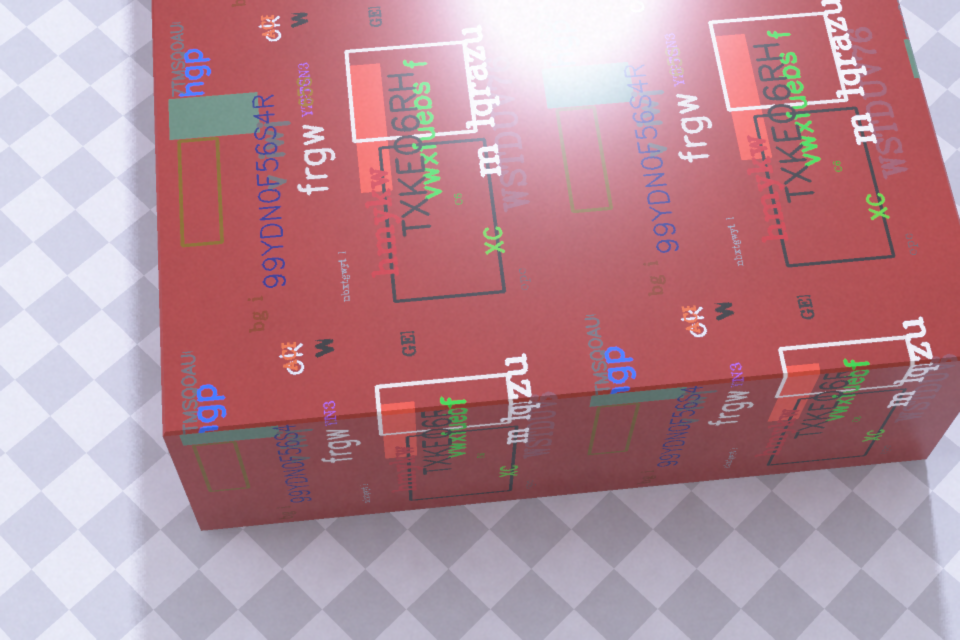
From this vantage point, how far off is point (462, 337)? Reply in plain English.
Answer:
It's 38.4 centimetres away.
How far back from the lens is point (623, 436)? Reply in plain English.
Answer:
Looks like 40.4 centimetres.
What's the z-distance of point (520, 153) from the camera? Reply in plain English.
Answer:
It's roughly 40.8 centimetres from the lens.
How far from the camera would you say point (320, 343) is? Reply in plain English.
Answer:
Around 38.3 centimetres.
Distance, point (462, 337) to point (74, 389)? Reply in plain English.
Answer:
About 12.6 centimetres.
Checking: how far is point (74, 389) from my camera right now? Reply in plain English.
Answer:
The depth is 44.9 centimetres.
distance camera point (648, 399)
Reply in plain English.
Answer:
Estimated at 38.5 centimetres.
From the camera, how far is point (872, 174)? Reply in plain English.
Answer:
The depth is 40.7 centimetres.
